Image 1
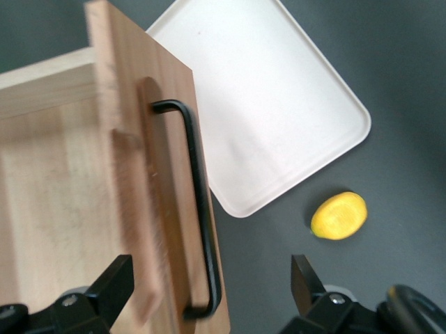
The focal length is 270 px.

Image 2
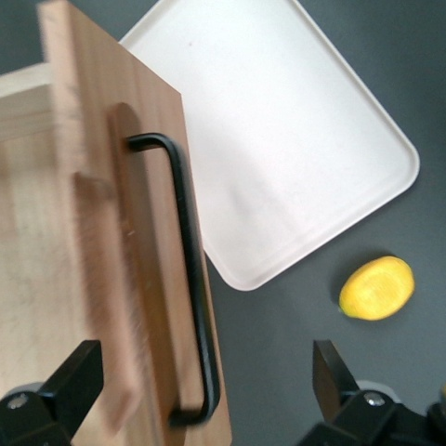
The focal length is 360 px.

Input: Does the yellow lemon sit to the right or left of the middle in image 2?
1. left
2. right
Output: 2
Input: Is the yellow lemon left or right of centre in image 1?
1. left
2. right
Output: 2
